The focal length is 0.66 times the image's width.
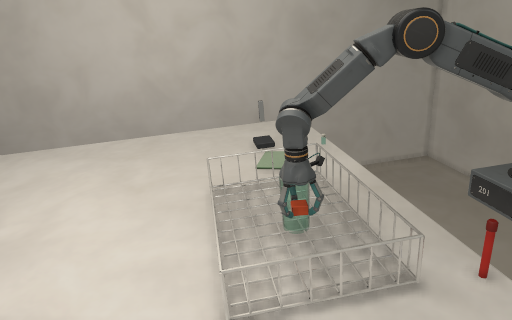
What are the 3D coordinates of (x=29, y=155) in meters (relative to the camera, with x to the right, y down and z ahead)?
(-1.386, -0.028, 2.087)

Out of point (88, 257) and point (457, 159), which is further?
point (457, 159)

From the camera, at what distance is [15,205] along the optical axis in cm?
142.4

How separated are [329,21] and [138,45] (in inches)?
60.98

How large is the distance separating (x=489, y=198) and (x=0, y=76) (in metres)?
3.10

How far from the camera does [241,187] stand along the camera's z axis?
1402mm

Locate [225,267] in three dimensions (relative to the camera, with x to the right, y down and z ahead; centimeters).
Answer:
(-8.3, 29.4, 93.2)

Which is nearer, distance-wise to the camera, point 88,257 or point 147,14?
point 88,257

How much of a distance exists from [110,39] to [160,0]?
18.91 inches

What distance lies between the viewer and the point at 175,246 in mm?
1046

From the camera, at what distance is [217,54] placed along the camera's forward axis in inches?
108.53

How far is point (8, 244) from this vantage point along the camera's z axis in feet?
3.74

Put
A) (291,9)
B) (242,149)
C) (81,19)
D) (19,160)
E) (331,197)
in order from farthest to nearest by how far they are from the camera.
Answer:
(291,9) > (81,19) > (19,160) > (242,149) > (331,197)

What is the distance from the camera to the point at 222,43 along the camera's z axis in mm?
2735

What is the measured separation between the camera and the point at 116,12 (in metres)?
2.53

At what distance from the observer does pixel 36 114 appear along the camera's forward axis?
267.6cm

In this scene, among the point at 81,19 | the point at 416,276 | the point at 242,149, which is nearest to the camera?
the point at 416,276

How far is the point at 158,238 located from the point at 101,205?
0.40 metres

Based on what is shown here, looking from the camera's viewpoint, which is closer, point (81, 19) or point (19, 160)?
point (19, 160)

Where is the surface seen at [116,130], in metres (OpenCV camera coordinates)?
(-1.154, -0.244, 2.822)

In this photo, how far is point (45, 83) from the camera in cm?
261.3

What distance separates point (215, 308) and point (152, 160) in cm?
116.2

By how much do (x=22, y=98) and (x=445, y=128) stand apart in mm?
3562
